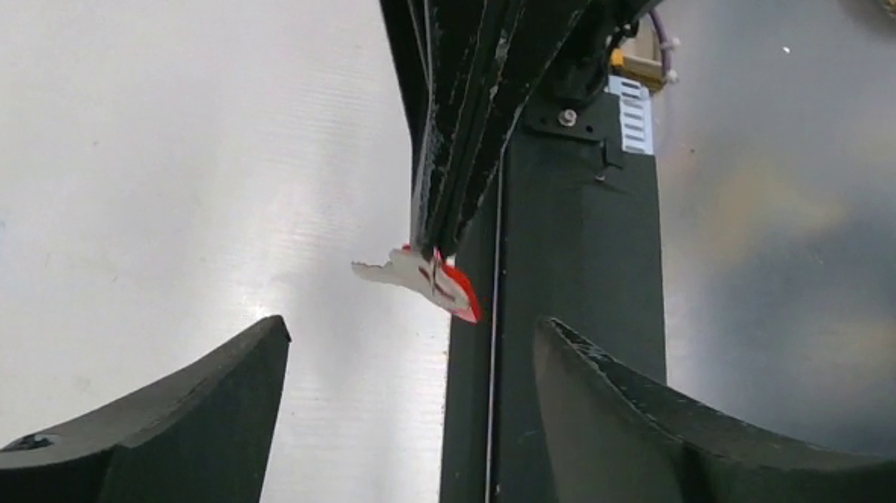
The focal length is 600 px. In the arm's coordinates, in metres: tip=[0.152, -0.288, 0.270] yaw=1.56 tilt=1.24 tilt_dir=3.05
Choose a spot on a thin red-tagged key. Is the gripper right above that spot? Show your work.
Thin red-tagged key: at (435, 282)
Spot straight below the gripper: (329, 419)
Gap right in the image ≈ 0.009 m
Gap up in the image ≈ 0.014 m
Image right, in the arm's axes = (cos(yaw), sin(yaw)) = (cos(1.56), sin(1.56)) = (0.011, 1.000)
Image up, in the arm's axes = (-sin(yaw), cos(yaw)) = (-1.000, 0.011)
Move = gap right · image right + gap up · image up = 0.009 · (0.011, 1.000) + 0.014 · (-1.000, 0.011) = (-0.014, 0.009) m
New position = tip + move = (0.152, -0.288) + (-0.014, 0.009) = (0.138, -0.279) m
Distance to move = √((-0.014)² + 0.009²) = 0.017 m
Lined up (within 0.02 m)? 0.017 < 0.02, so yes
